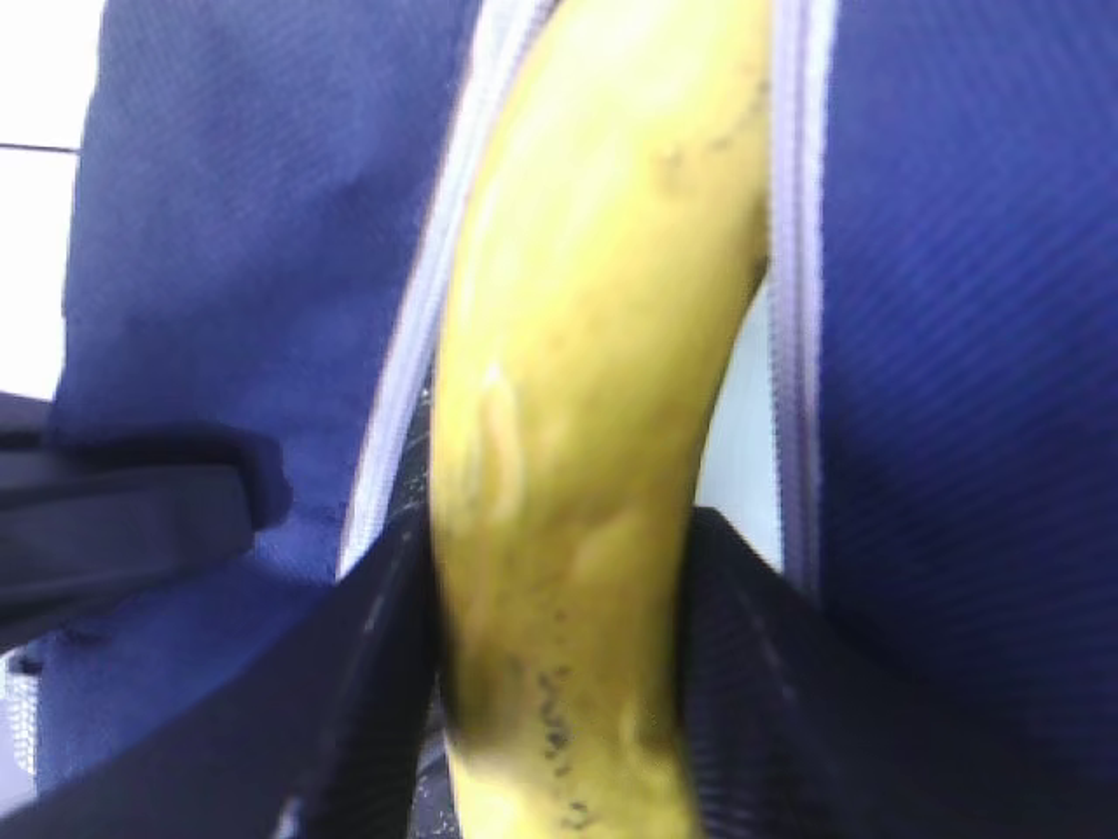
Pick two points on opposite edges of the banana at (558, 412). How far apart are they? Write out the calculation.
True span: about 3.1 cm
Edges: (434, 399), (708, 429)
Span in pixels = sqrt((708 - 434)^2 + (429 - 399)^2) = 276 px
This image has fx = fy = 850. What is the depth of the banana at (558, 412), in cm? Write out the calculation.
Distance from the camera = focal length * true span / span in pixels = 850 * 3.1 / 276 = 9.5 cm
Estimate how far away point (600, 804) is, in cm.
10.5
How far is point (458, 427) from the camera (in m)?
0.092
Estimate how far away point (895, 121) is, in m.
0.073
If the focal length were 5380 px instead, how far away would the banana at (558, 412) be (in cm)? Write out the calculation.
Distance from the camera = focal length * true span / span in pixels = 5380 * 3.1 / 276 = 60.4 cm
